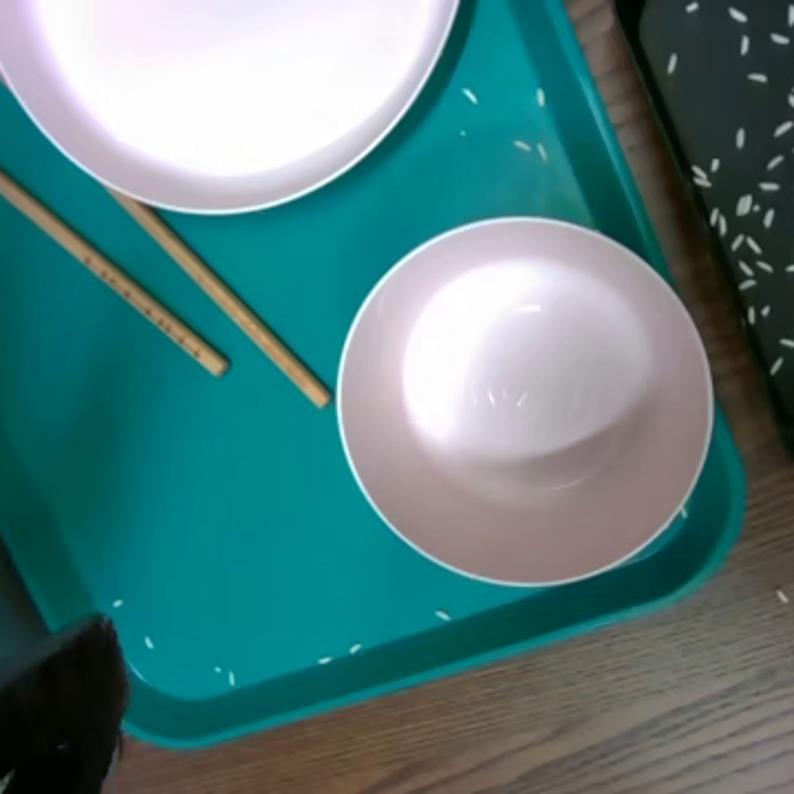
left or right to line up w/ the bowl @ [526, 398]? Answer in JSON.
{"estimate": "right"}
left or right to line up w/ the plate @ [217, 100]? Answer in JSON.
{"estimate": "left"}
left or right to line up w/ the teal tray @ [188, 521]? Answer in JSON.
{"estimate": "left"}
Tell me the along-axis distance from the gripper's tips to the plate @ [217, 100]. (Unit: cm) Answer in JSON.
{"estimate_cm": 22.4}
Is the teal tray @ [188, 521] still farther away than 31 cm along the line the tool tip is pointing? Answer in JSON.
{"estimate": false}
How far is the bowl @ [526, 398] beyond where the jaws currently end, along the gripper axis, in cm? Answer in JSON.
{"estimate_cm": 17.7}
